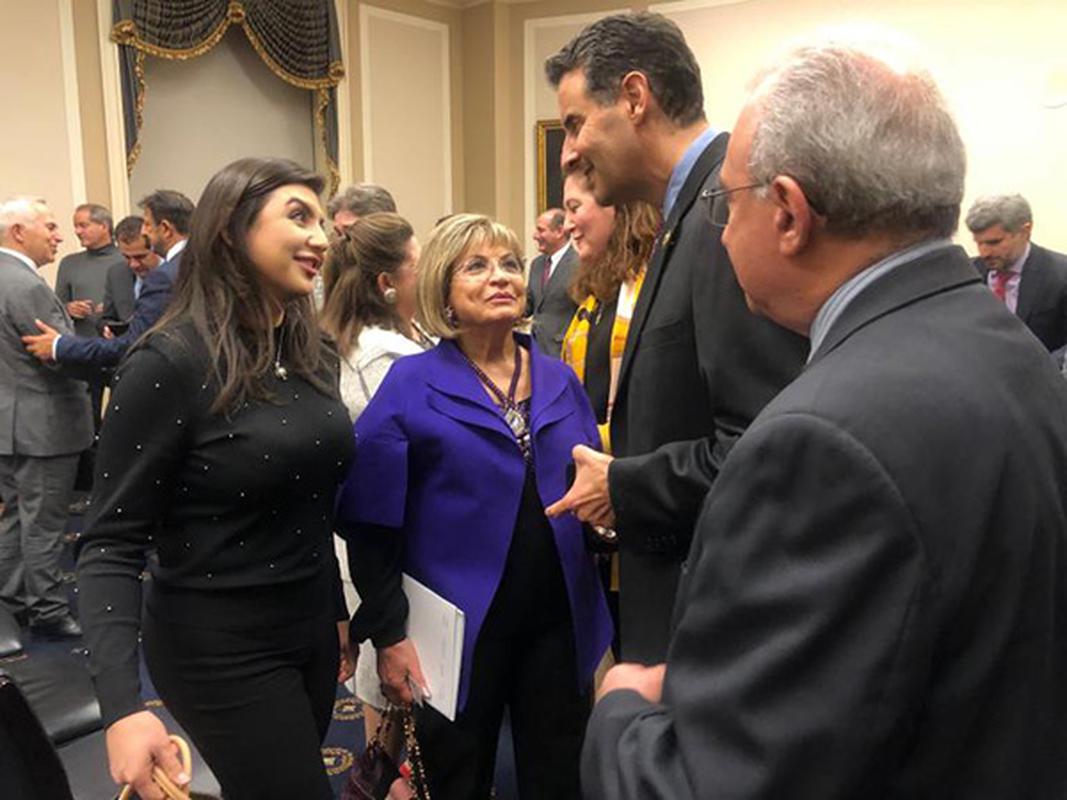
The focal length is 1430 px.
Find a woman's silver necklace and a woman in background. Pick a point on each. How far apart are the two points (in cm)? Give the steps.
Woman's silver necklace: at (507, 400), depth ≈ 287.4 cm
Woman in background: at (369, 358), depth ≈ 335.9 cm
Offset in the image plane ≈ 35.0 cm
Depth offset = 335.9 − 287.4 = 48.5 cm
Total distance = √(offset in the image plane² + depth offset²) = √(35.0² + 48.5²) = 59.8 cm
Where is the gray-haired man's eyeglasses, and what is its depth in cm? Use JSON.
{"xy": [722, 201], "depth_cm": 197.8}
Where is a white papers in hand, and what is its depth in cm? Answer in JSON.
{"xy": [436, 642], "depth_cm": 273.7}
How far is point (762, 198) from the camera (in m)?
1.807
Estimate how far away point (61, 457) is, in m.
4.621
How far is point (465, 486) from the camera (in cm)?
277.3
